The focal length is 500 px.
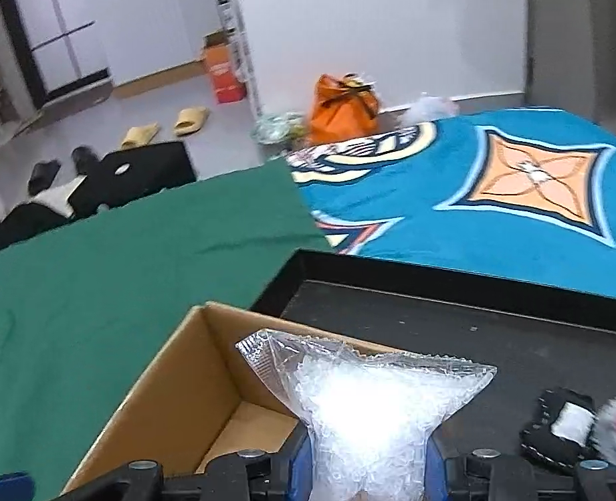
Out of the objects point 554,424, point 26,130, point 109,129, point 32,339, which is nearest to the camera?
point 554,424

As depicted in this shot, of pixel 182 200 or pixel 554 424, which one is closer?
pixel 554 424

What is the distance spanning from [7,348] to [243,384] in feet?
1.084

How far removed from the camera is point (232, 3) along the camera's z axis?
5.015 feet

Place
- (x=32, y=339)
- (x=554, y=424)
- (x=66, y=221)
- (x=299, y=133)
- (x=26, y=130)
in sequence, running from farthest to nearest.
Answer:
(x=26, y=130) → (x=299, y=133) → (x=66, y=221) → (x=32, y=339) → (x=554, y=424)

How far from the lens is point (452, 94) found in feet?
5.207

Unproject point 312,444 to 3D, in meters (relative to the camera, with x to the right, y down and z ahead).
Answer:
(0.000, 0.047, 0.116)

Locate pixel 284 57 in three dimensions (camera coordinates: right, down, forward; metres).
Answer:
(-0.084, -0.596, 1.464)

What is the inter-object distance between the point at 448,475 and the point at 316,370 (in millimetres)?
50

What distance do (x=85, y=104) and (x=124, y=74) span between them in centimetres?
37.3

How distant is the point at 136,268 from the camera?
53.0 cm

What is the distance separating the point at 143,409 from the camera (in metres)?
0.253

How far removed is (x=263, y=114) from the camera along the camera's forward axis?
1563 millimetres

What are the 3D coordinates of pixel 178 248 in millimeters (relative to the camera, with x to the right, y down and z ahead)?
(-143, -4, 539)

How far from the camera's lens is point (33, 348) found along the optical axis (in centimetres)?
46.8

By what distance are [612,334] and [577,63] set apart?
125.2 cm

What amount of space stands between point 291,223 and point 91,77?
2982 millimetres

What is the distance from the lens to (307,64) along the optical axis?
1482 millimetres

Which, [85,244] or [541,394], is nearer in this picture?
[541,394]

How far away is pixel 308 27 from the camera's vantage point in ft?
4.639

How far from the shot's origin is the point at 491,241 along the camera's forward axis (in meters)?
0.446

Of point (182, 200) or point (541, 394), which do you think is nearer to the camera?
point (541, 394)

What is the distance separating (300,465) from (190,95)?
243.2 cm
